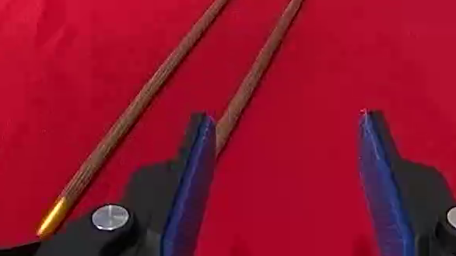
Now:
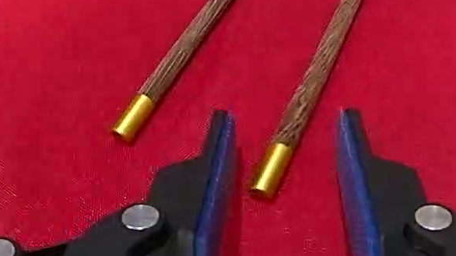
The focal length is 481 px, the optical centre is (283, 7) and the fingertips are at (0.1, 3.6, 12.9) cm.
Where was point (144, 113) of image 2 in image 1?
[64, 210]
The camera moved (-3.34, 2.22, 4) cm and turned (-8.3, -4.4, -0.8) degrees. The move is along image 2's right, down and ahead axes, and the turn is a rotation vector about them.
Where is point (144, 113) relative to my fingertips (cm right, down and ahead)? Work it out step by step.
Same point in image 1: (64, 210)
Lens distortion: too large to triangulate
Estimated depth ≈ 14.0 cm
Right of the camera ≈ -4.3 cm
Down from the camera ≈ 3.2 cm
From the fingertips = (right, down, depth) − fingertips = (-4.3, 3.2, 14.0) − (0.1, 3.6, 12.9) = (-4.4, -0.4, 1.1) cm
Between the fingers? maybe
